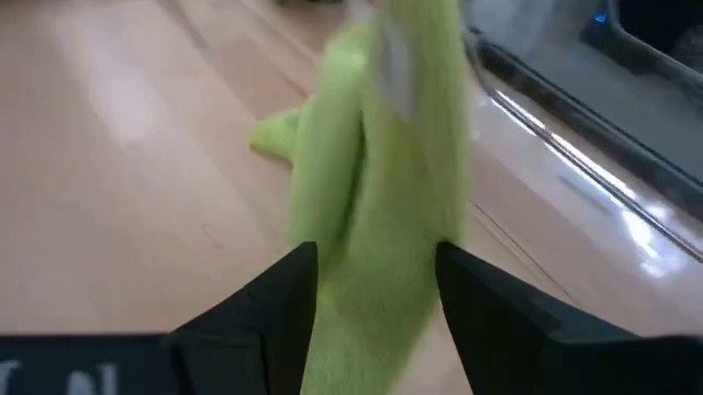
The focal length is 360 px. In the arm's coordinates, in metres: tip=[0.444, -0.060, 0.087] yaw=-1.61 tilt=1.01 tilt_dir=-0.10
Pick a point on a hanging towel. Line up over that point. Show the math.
Hanging towel: at (378, 154)
Spot straight below the gripper: (380, 276)
Offset right in the image ≈ -0.005 m
Offset up in the image ≈ 0.026 m
Image right, in the arm's axes = (cos(yaw), sin(yaw)) = (cos(-1.61), sin(-1.61)) = (-0.039, -0.999)
Image up, in the arm's axes = (-sin(yaw), cos(yaw)) = (0.999, -0.039)
Move = offset right * image right + offset up * image up = -0.005 * (-0.039, -0.999) + 0.026 * (0.999, -0.039) = (0.026, 0.004) m
Goal = tip + move = (0.444, -0.060) + (0.026, 0.004) = (0.470, -0.056) m
Distance to move = sqrt(0.026^2 + 0.004^2) = 0.026 m
Lined up already (within 0.02 m)? 0.026 >= 0.02, so no
